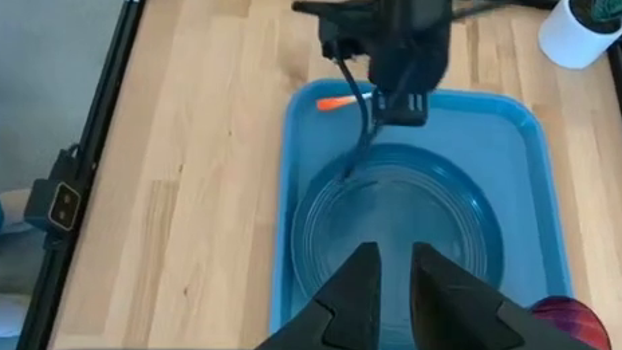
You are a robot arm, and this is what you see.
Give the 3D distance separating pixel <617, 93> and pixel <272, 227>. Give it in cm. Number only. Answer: 56.8
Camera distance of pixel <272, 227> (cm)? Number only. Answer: 51.3
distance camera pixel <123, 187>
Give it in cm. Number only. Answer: 52.1
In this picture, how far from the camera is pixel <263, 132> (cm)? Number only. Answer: 56.5
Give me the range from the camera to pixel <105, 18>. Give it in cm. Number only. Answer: 158.3
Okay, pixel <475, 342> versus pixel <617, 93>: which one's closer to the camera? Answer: pixel <475, 342>
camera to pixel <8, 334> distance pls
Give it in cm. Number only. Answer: 114.5
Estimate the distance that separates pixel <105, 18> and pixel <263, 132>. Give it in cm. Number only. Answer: 130.6
